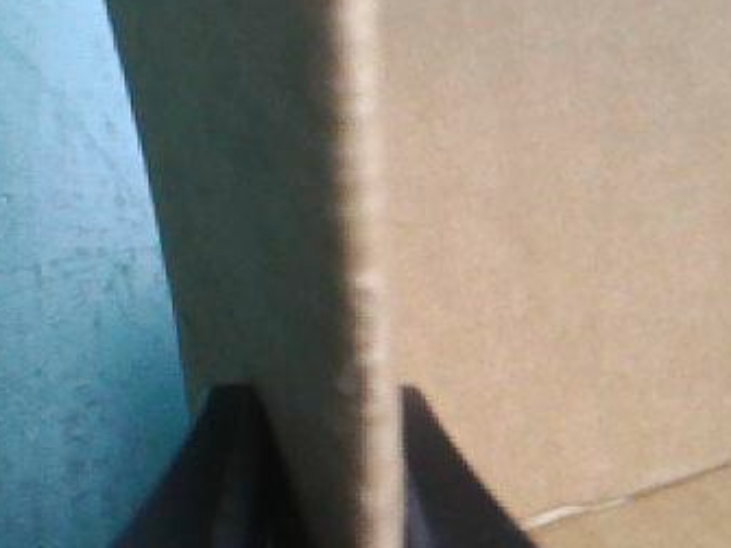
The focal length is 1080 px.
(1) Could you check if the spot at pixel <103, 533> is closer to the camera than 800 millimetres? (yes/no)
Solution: yes
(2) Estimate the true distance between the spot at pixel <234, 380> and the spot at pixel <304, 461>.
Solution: about 26 millimetres
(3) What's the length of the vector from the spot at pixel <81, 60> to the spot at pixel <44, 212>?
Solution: about 52 millimetres
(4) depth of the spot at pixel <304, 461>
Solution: about 100 millimetres
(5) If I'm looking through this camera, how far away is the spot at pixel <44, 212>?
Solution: about 334 millimetres
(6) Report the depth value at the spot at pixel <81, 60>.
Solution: about 344 millimetres
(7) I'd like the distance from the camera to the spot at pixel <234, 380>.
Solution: about 124 millimetres
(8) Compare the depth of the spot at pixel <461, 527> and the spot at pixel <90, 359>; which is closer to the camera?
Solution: the spot at pixel <461, 527>
